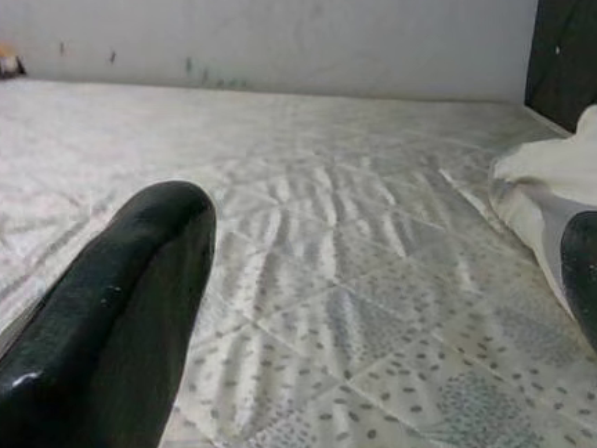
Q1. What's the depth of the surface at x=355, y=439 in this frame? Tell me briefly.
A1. Roughly 36.5cm.

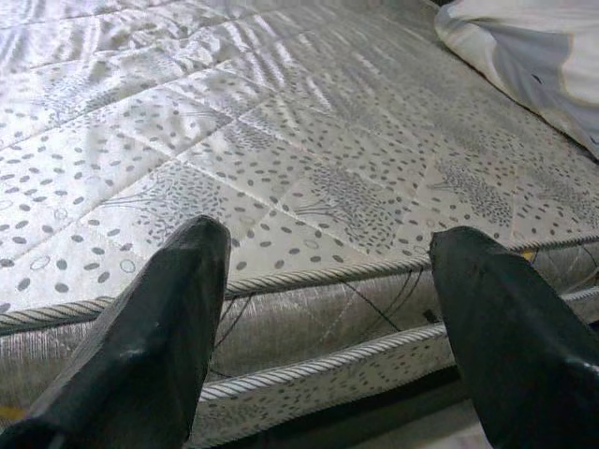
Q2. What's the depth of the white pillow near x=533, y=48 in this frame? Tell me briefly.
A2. Roughly 67.2cm.

